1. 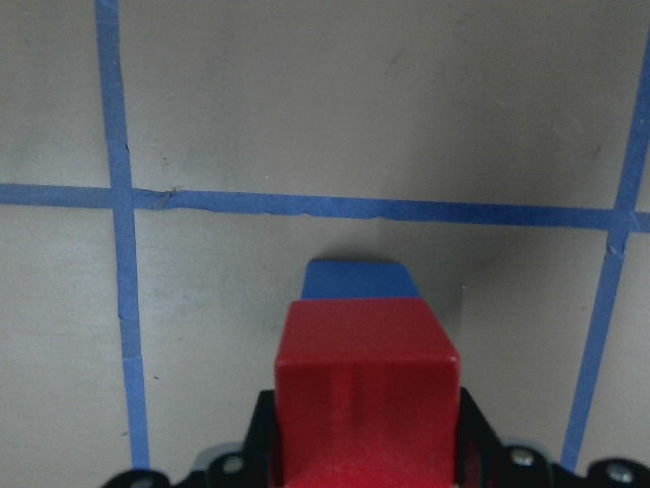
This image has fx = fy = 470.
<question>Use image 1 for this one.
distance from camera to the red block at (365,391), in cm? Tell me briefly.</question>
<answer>The camera sees the red block at (365,391) at a depth of 12.9 centimeters.</answer>
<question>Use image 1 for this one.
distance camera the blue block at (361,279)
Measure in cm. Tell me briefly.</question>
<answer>The distance between the lens and the blue block at (361,279) is 20.7 centimeters.</answer>
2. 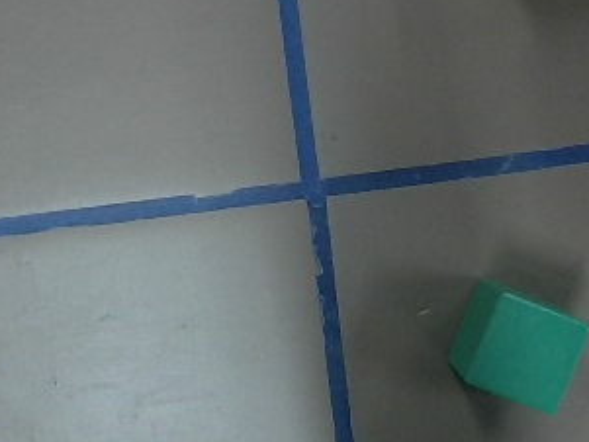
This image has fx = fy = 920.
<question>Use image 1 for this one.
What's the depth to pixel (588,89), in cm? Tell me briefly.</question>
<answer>Pixel (588,89) has a depth from the camera of 20.8 centimeters.</answer>
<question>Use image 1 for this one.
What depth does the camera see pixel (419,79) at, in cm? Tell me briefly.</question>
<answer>Along the camera's viewing axis, pixel (419,79) is 20.7 centimeters out.</answer>
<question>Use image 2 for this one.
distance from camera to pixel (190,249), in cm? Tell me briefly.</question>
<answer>Pixel (190,249) sits 47.8 centimeters from the camera.</answer>
